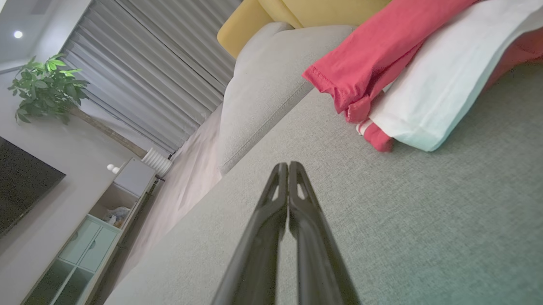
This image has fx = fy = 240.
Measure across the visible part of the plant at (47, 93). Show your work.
Physical size ≈ 67.1 cm
Endpoints: (47, 116), (48, 58)
Apparent size = √((48 − 47)² + (116 − 58)²) = 58 px
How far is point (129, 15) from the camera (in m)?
3.041
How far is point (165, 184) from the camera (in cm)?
280.4
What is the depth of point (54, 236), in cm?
197.0
